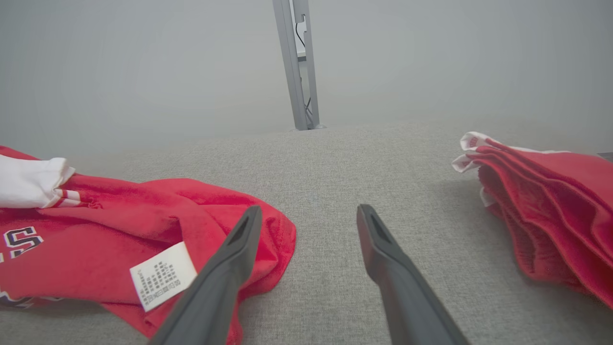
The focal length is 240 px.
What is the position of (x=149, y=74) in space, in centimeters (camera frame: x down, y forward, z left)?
(-29.3, 58.3, 39.3)

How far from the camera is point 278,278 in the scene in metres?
0.164

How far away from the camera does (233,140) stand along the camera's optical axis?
0.379 m

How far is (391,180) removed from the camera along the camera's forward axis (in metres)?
0.235

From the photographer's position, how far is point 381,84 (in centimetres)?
58.5

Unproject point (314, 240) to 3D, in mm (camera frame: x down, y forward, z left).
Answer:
(39, 187, -7)

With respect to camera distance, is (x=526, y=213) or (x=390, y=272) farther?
(x=526, y=213)

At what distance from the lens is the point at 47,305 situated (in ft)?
0.560

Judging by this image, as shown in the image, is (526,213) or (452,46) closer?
(526,213)

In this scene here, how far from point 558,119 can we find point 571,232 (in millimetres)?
748

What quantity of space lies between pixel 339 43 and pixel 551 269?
565mm

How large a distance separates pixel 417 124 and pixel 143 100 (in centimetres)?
67.3

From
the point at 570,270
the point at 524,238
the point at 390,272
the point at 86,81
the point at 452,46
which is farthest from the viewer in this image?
the point at 86,81

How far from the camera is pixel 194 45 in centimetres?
54.3

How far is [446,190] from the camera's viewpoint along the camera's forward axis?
0.706ft

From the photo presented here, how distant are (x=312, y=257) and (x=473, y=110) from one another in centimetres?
66.0

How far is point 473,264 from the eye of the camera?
0.157 metres

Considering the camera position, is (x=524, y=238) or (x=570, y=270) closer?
(x=570, y=270)

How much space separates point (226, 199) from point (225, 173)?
0.088 m

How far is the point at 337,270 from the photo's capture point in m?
0.165

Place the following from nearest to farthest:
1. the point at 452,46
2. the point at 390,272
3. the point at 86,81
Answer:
the point at 390,272 → the point at 452,46 → the point at 86,81

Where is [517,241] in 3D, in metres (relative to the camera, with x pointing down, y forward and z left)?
(0.034, 0.154, -0.142)

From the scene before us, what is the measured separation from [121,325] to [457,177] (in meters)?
0.299
